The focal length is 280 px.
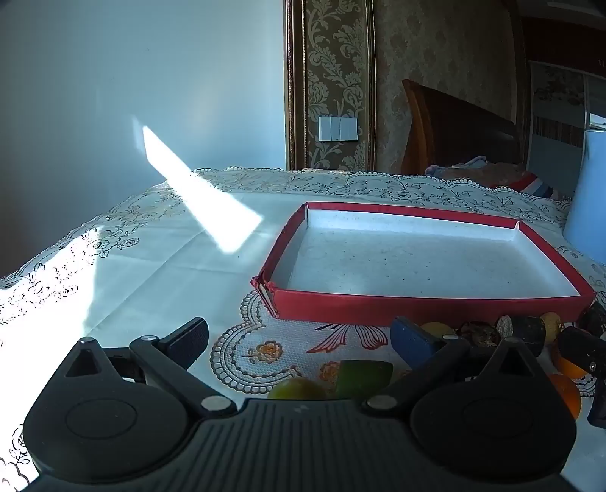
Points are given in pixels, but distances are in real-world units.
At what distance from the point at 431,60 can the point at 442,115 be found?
0.34 m

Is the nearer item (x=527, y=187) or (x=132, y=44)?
(x=132, y=44)

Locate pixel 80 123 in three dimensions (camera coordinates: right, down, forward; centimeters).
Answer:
(-64.1, -37.8, 58.0)

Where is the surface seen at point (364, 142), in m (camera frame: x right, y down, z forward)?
(0.254, -0.430, 1.031)

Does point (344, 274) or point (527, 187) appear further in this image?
point (527, 187)

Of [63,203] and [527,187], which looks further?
[527,187]

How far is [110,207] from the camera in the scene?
0.73 meters

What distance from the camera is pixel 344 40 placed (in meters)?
0.81

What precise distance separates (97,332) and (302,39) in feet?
3.12

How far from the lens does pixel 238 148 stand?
84.6 cm

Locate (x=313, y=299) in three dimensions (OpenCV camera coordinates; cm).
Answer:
(0.9, 3.2, 18.9)

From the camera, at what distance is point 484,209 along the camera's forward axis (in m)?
0.45

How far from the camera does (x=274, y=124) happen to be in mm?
843

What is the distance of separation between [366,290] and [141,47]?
2.921 feet

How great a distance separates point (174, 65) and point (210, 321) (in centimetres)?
81.1

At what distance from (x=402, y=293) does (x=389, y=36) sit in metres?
1.26

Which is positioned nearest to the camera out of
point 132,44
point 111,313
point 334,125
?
point 111,313

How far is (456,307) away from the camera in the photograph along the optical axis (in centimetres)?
17.4

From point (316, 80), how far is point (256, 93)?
21.3cm

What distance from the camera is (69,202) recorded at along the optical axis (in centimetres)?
65.1

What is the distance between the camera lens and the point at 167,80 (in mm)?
661

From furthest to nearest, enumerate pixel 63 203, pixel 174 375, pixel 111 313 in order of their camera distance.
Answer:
pixel 63 203 → pixel 111 313 → pixel 174 375

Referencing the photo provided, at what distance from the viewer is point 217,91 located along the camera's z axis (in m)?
0.74
